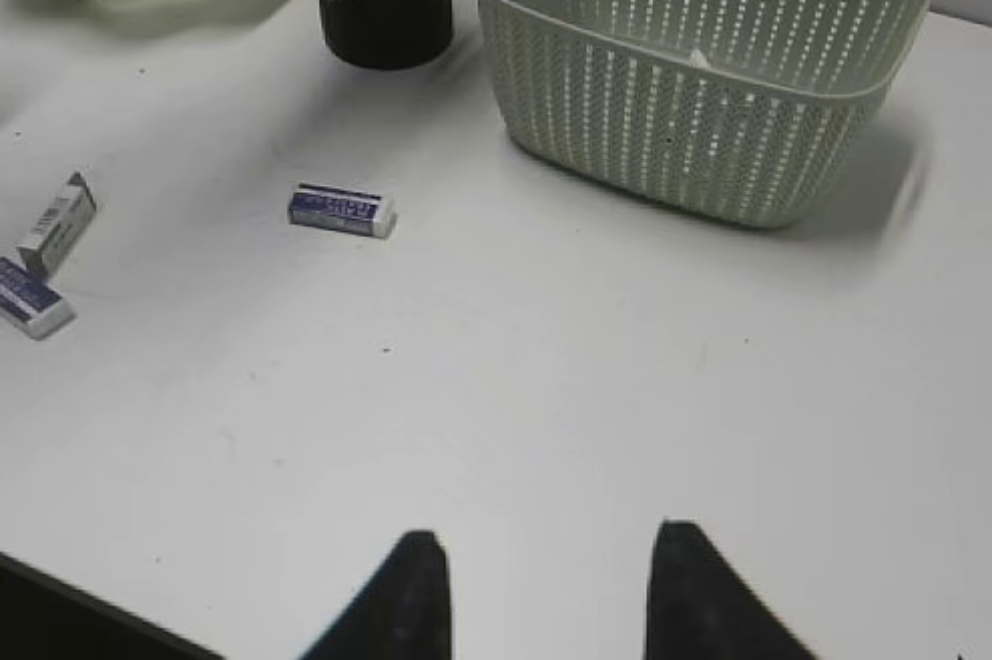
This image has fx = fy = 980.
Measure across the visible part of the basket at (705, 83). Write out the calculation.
Real span ≈ 19.1 cm
Opposite edges: (494, 91), (886, 91)
Apparent span = 886 - 494 = 392 px
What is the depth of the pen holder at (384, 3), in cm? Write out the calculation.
Real span ≈ 7.2 cm
Opposite edges: (322, 12), (450, 12)
Apparent span = 450 - 322 = 128 px
Distance from the camera = focal length · real span / apparent span = 980 · 7.2 / 128 = 55.1 cm
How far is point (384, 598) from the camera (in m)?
0.097
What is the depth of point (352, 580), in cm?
36.8
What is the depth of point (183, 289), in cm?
45.6
